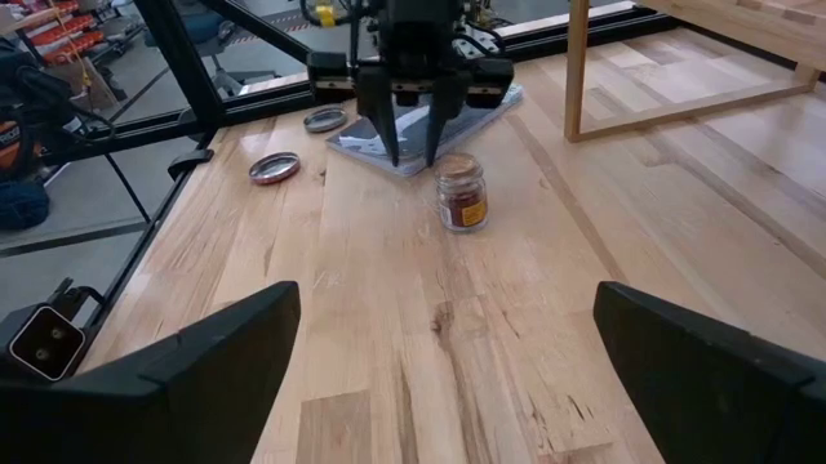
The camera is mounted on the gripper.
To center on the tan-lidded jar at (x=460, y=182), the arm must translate right.
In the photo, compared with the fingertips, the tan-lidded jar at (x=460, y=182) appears higher.
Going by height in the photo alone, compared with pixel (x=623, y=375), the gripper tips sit higher.
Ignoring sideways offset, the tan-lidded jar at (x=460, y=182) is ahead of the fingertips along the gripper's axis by 9 inches.
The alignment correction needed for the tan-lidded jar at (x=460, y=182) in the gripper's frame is 1 inch right and 1 inch down.
